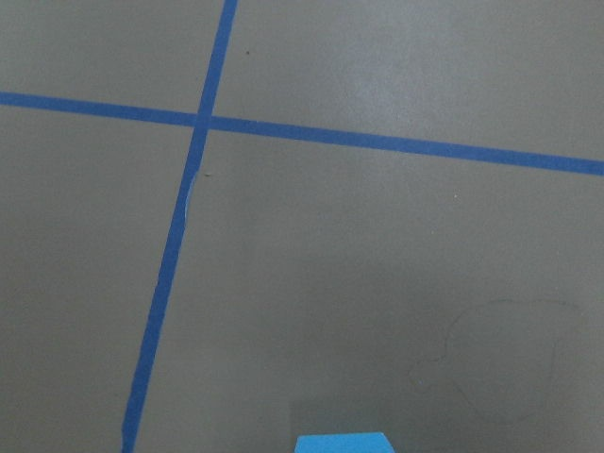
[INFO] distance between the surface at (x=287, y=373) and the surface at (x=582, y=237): 200mm
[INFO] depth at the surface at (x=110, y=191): 289mm
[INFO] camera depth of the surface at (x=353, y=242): 274mm
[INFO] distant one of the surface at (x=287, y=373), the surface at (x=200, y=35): the surface at (x=200, y=35)
